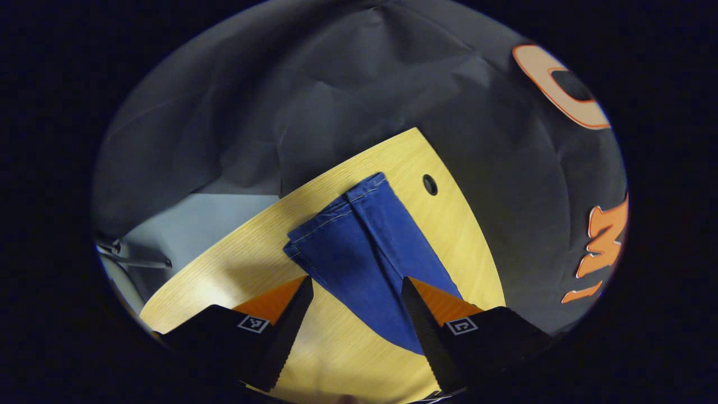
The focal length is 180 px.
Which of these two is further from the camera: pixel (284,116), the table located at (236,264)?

pixel (284,116)

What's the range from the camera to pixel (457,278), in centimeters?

around 35.5 cm

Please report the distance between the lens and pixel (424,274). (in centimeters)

around 28.5 cm

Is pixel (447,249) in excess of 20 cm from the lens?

yes

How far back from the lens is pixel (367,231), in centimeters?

around 24.9 cm

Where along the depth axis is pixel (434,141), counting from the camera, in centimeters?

around 46.6 cm

